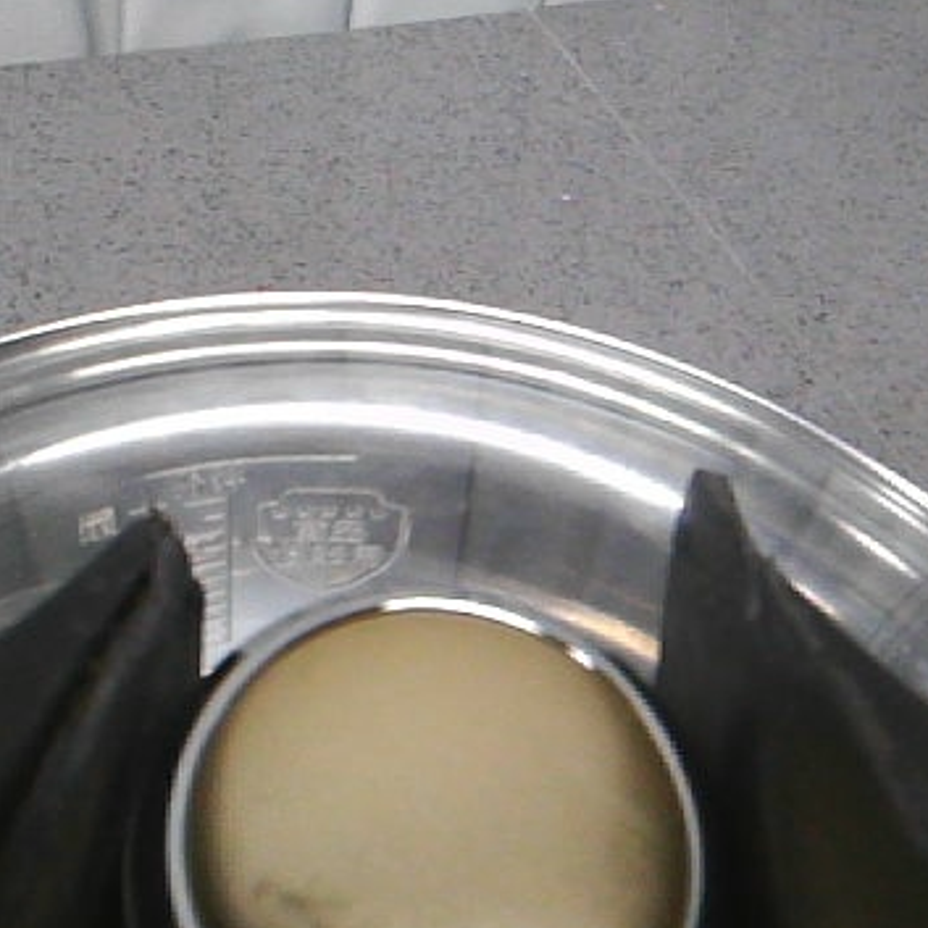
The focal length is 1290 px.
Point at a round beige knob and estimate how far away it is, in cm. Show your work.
Pixel: (437, 813)
Opposite edges: (169, 807), (695, 807)
Size in the image = 695 - 169 = 526 px
Real size ~ 3.9 cm
Distance = focal length * real size / size in the image = 1290 * 3.9 / 526 = 9.6 cm
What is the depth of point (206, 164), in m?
0.47
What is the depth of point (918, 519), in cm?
19.5
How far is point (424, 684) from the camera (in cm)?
10.4
